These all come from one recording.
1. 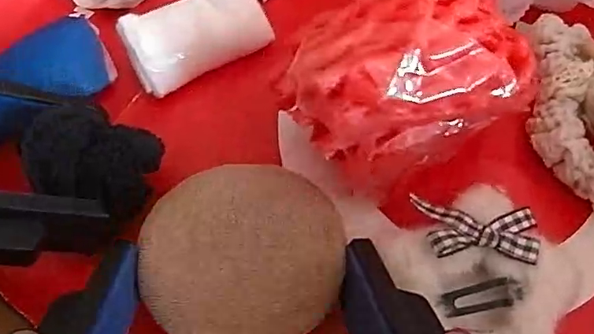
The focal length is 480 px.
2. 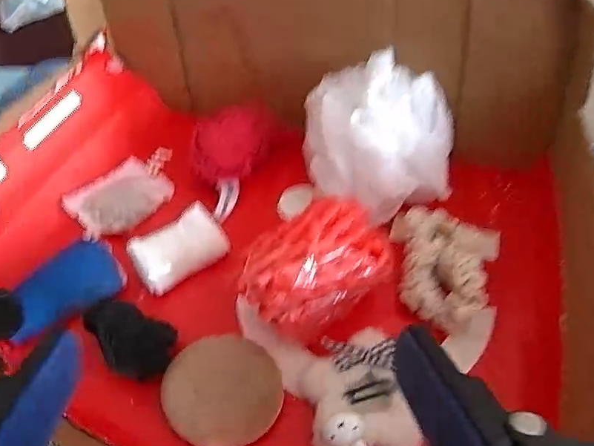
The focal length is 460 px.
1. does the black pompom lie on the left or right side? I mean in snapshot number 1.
Left
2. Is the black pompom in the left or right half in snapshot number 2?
Left
